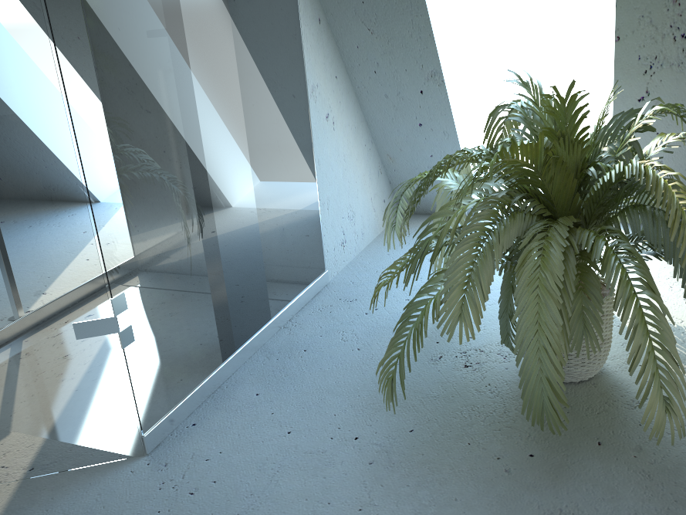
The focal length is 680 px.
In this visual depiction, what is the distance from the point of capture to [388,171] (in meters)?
3.49

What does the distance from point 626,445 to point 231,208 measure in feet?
4.38

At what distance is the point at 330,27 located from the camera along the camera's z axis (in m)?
2.79

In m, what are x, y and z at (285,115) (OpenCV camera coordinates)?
(-0.21, -0.51, 2.49)

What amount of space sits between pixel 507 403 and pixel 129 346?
1056 mm

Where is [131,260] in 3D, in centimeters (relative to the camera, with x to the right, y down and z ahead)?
(-54, 1, 177)

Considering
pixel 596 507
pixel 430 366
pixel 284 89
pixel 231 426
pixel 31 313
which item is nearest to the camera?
pixel 596 507

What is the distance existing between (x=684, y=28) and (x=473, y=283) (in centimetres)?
141

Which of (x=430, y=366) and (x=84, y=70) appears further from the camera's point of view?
(x=430, y=366)

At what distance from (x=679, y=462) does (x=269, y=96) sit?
167 centimetres

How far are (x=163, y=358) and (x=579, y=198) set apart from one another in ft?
4.18

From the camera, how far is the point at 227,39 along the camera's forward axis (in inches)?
83.3

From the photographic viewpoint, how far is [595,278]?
175 cm

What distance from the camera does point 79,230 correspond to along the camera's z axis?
1637mm

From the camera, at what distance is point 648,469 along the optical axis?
1632mm

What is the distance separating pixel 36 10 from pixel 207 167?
0.69m

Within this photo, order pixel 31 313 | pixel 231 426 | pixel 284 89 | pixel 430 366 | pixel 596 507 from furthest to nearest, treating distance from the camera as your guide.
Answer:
pixel 284 89 > pixel 430 366 > pixel 231 426 > pixel 31 313 > pixel 596 507

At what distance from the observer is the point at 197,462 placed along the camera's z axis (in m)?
1.82

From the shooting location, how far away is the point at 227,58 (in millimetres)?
2119

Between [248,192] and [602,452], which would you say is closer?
[602,452]

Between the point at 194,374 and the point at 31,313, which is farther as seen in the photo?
the point at 194,374

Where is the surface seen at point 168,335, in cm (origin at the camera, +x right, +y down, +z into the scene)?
(-49, 22, 193)

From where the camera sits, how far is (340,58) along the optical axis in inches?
114
